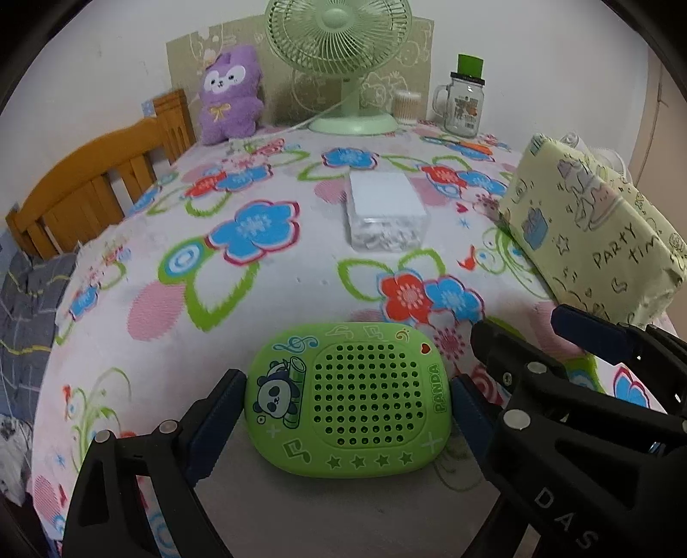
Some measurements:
Estimate depth: the green panda speaker @ (x=347, y=399). Don't use digits. four inches
If I'm looking through this camera, how far away is the flowered tablecloth @ (x=141, y=309)? Don't use digits. six inches
I'd like to know which is nearer the camera: the spot at (x=270, y=293) or the spot at (x=183, y=441). the spot at (x=183, y=441)
Of the spot at (x=187, y=147) and the spot at (x=340, y=155), which lies nearer to the camera? the spot at (x=340, y=155)
Can you tell how far the spot at (x=177, y=234) is from the camera? Don't use digits. eight inches
how far away is the spot at (x=290, y=253) from the camera in this shot
Don't use digits. seven inches
Compute the depth of the spot at (x=434, y=474) in camera coordinates. Don't use digits. four inches
